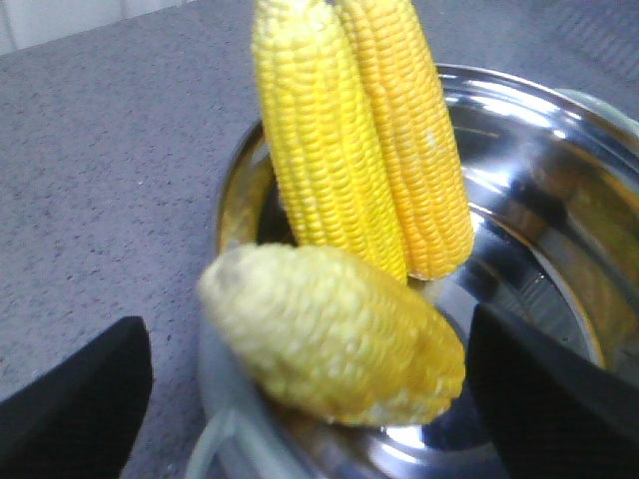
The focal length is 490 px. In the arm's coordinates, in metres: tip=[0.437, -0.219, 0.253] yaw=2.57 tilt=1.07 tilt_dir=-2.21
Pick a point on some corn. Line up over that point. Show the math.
Corn: at (326, 160)
Going straight down, the gripper lands at: (309, 340)
Offset right in the picture ≈ 0.013 m
Offset up in the picture ≈ 0.095 m
Picture right, in the arm's axes = (cos(yaw), sin(yaw)) = (cos(2.57), sin(2.57)) = (-0.841, 0.541)
Picture up, in the arm's axes = (-sin(yaw), cos(yaw)) = (-0.541, -0.841)
Move = offset right * picture right + offset up * picture up = 0.013 * (-0.841, 0.541) + 0.095 * (-0.541, -0.841) = (-0.062, -0.073) m
Goal = tip + move = (0.437, -0.219) + (-0.062, -0.073) = (0.375, -0.292) m
Distance to move = sqrt((-0.062)^2 + (-0.073)^2) = 0.096 m
Already lined up (within 0.02 m)? 0.096 >= 0.02, so no
